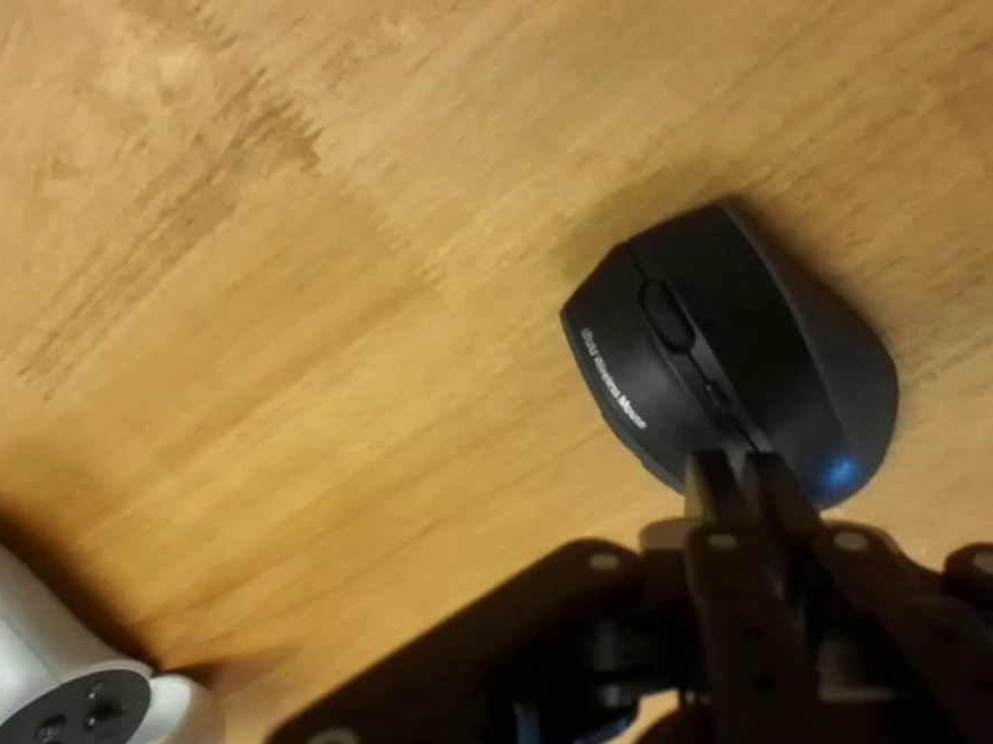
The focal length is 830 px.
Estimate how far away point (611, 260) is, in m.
0.206
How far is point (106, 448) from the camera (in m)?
0.279
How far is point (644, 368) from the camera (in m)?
0.202
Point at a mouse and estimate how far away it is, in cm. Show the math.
Position in the image: (724, 340)
Edges: (604, 258), (862, 488)
Span in pixels = √((862 - 604)² + (488 - 258)²) = 346 px
Actual span ≈ 8.9 cm
Distance from the camera = focal length × actual span / span in pixels = 830 × 8.9 / 346 = 21.3 cm
